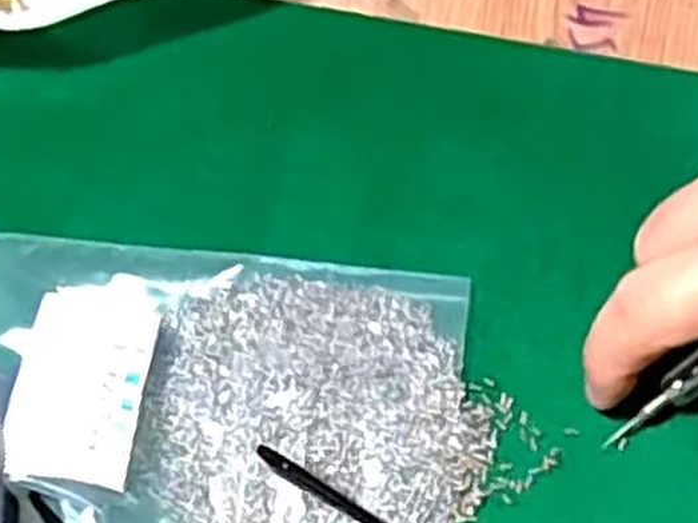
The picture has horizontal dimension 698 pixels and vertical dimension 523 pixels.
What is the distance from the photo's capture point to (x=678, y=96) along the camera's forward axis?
1.014ft

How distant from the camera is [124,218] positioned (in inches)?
11.57

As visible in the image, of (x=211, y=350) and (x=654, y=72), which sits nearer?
(x=211, y=350)

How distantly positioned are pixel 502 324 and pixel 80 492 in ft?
0.383

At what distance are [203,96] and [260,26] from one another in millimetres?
33

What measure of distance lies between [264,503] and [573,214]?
0.118m

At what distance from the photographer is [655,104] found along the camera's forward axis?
1.012 ft

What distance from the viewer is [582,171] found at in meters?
0.299

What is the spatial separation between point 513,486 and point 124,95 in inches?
6.58

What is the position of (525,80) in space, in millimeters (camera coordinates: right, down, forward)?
(54, -55, 316)

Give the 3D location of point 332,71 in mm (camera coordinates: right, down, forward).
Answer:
(-5, -59, 323)

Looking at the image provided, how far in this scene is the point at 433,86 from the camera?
31.9 cm

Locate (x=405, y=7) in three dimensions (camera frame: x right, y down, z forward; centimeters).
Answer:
(1.8, -8.1, 33.5)

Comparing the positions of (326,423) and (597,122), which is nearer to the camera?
(326,423)

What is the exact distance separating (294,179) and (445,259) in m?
0.051

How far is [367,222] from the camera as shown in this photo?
0.295 m

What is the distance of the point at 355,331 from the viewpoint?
275 millimetres

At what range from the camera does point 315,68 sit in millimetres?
324

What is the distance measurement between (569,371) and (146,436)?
0.366 feet

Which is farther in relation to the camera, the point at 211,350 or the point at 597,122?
the point at 597,122

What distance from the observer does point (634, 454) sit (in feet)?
0.843
